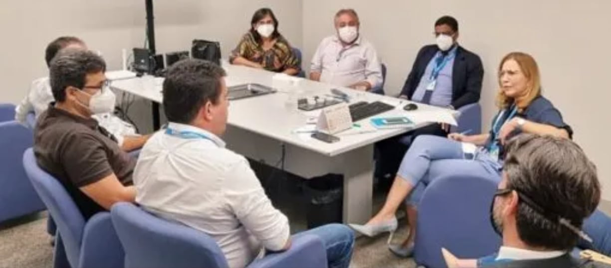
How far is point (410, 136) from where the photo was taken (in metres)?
3.57

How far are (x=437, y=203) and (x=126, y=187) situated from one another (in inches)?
48.5

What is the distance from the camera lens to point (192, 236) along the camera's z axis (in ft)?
4.97

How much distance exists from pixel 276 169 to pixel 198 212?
2298mm

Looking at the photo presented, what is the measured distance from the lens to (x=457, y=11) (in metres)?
4.30

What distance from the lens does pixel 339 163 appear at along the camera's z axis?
302 centimetres

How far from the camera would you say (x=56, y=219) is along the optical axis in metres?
2.10

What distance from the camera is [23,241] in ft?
10.3

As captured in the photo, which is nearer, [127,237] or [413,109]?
[127,237]

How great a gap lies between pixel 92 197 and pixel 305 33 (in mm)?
3834

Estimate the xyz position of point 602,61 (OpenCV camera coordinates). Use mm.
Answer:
(1853, -456, 3578)

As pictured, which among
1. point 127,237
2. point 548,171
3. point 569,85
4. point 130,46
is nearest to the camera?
point 548,171

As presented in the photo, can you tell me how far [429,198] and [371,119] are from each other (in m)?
0.80

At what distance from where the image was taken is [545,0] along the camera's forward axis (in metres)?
3.80

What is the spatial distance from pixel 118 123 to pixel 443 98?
7.04ft

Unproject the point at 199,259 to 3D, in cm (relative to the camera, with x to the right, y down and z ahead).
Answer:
(-28, 34, 154)

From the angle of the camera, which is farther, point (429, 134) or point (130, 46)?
point (130, 46)

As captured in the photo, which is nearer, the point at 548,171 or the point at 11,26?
the point at 548,171

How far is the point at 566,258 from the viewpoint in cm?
125

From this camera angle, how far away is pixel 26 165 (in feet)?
6.76

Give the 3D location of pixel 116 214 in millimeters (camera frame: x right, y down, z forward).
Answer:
(-550, 236, 1670)

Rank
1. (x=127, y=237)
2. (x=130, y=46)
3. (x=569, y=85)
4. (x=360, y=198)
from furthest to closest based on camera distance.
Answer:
1. (x=130, y=46)
2. (x=569, y=85)
3. (x=360, y=198)
4. (x=127, y=237)

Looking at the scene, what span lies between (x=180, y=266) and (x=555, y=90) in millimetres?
3139
